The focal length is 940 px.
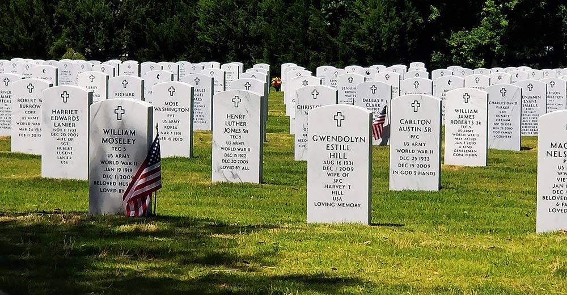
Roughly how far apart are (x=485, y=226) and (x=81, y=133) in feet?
18.5

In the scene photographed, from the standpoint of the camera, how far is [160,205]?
11.2 metres

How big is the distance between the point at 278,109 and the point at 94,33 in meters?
16.8

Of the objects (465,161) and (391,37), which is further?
(391,37)

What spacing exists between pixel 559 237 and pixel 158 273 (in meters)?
4.24

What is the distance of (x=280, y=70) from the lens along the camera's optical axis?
3988 centimetres

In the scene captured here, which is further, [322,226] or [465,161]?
[465,161]

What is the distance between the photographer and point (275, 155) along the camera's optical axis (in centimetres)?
1686

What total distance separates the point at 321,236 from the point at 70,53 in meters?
30.3

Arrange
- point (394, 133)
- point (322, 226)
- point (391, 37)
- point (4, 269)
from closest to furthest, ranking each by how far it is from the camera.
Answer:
point (4, 269)
point (322, 226)
point (394, 133)
point (391, 37)

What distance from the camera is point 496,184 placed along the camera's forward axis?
14000mm

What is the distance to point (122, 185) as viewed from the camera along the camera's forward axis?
9844 millimetres

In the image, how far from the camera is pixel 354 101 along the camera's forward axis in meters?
20.7

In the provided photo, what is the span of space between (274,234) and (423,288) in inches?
88.4

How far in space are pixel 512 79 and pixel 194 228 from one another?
18.0m

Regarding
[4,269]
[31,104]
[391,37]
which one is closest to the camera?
[4,269]

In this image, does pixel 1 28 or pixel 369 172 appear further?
pixel 1 28

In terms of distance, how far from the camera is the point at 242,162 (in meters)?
13.2

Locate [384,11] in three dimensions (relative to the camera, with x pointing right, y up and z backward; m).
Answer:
(4.04, 5.42, -37.41)

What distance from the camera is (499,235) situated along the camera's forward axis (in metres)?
9.62

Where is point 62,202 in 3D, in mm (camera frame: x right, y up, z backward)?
(-2679, -664, -11367)

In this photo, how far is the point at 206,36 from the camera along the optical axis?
4038 cm

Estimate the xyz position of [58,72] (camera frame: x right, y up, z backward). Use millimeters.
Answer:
(-6081, 2027, -25281)
